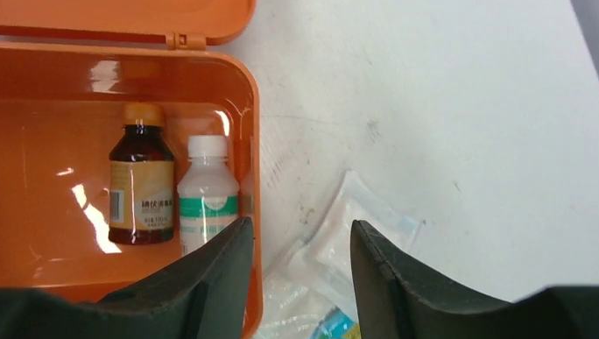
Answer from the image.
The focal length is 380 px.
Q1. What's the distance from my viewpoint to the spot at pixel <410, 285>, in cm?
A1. Somewhere near 8 cm.

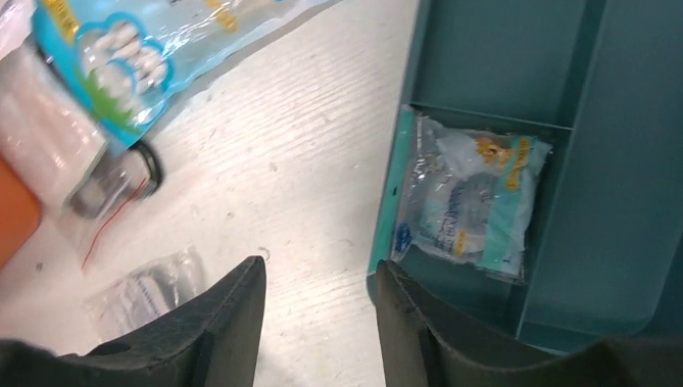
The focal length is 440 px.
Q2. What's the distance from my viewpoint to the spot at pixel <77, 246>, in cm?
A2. Somewhere near 26 cm.

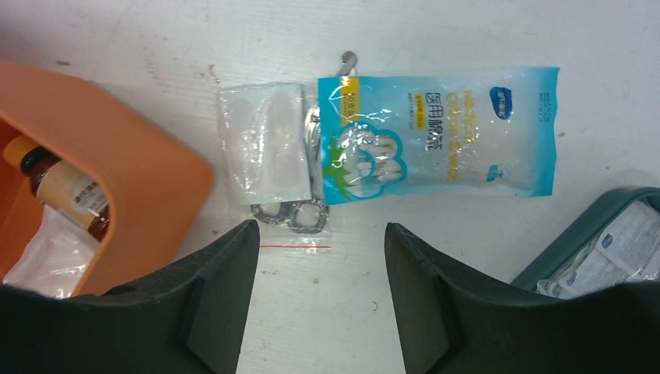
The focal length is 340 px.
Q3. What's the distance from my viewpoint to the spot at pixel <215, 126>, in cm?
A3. Somewhere near 27 cm.

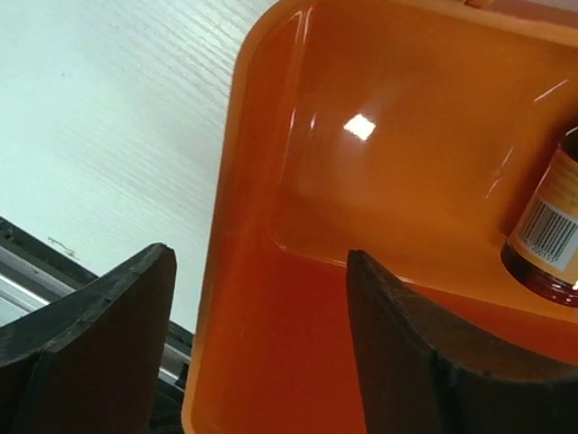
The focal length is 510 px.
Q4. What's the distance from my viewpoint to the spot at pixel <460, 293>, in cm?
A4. Somewhere near 28 cm.

